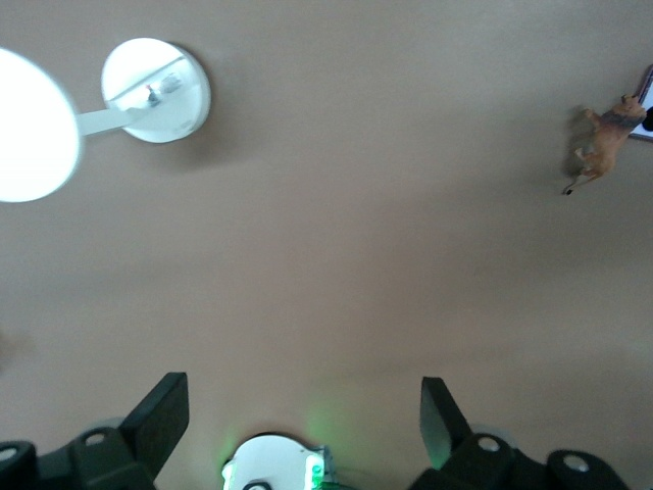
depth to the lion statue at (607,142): 471 mm.
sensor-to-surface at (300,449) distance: 704 mm.
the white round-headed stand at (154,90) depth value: 473 mm.
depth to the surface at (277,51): 484 mm.
